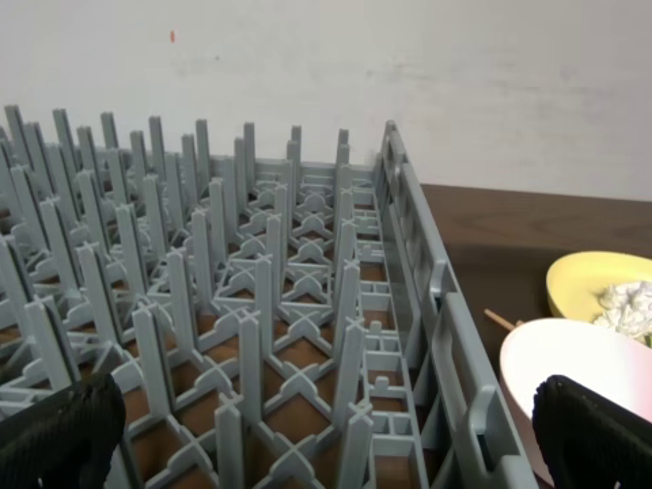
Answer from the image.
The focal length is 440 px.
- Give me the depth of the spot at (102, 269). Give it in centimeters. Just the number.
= 27.4
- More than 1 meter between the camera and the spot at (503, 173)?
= no
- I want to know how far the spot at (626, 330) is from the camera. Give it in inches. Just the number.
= 13.8
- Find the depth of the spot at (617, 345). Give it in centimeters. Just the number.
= 29.1
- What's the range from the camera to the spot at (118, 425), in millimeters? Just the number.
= 98
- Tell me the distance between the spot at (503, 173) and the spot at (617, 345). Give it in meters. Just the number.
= 0.356
